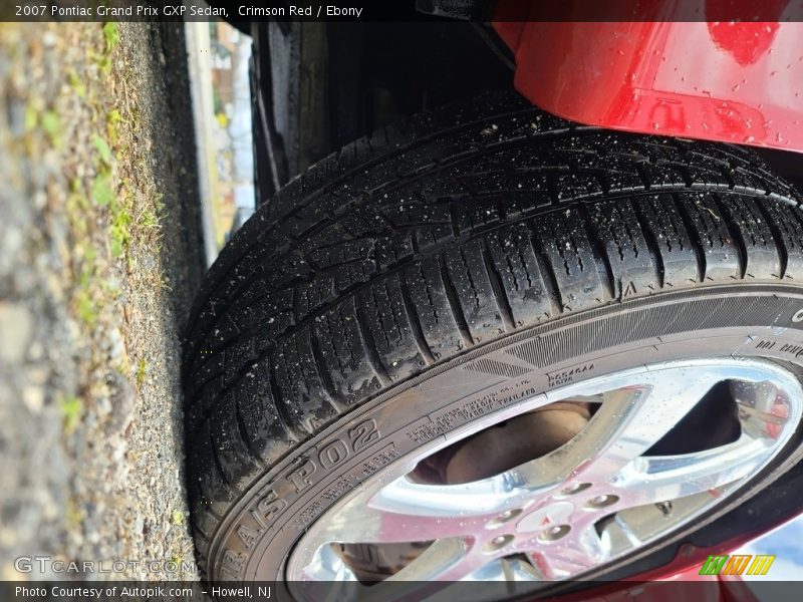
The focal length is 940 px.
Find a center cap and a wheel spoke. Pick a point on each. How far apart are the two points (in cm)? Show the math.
Center cap: pixel (546, 517), depth ≈ 90.9 cm
Wheel spoke: pixel (418, 512), depth ≈ 84.0 cm
Gap in the image plane ≈ 12.7 cm
Depth gap = 90.9 - 84.0 = 6.9 cm
Straight-line distance = √(gap in the image plane² + depth gap²) = √(12.7² + 6.9²) = 14.5 cm
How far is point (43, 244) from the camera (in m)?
0.51
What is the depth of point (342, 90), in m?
0.97
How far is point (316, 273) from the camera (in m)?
0.77
